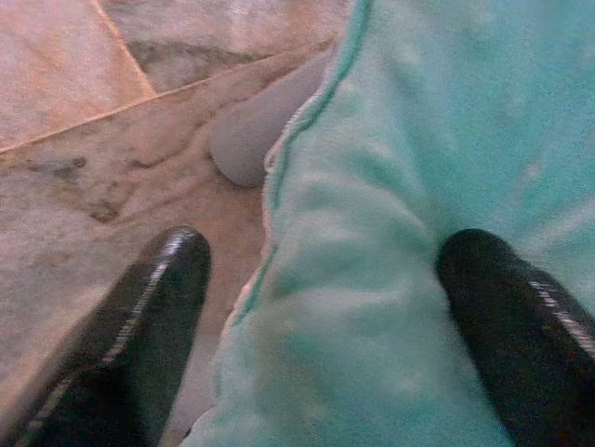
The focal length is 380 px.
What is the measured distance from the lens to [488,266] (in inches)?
3.17

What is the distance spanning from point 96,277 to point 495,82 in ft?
1.17

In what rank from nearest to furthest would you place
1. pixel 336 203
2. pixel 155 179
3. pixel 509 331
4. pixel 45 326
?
pixel 509 331 → pixel 336 203 → pixel 45 326 → pixel 155 179

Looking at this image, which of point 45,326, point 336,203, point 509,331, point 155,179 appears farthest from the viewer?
point 155,179

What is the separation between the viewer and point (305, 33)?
0.56m

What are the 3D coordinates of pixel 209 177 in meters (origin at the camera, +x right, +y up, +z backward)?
(-0.105, 0.056, -0.431)

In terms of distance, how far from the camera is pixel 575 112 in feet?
0.33

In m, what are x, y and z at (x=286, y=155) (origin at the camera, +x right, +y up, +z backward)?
(-0.004, 0.020, -0.108)

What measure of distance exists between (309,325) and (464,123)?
0.07 meters

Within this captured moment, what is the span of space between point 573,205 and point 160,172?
0.38m

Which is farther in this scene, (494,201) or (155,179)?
(155,179)

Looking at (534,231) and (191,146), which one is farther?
(191,146)

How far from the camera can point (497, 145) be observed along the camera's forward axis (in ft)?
0.33

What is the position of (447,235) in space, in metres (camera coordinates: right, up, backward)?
(0.039, -0.002, -0.101)

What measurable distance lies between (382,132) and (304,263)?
0.129 ft

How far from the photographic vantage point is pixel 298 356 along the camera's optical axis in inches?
3.13

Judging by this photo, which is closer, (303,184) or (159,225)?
(303,184)

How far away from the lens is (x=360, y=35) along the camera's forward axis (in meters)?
0.10

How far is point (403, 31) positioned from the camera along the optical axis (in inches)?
3.78

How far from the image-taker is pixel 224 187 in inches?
17.28

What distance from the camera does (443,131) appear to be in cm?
9.8

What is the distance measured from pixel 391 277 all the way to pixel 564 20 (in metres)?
0.08

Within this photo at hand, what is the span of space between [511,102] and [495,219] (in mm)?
31
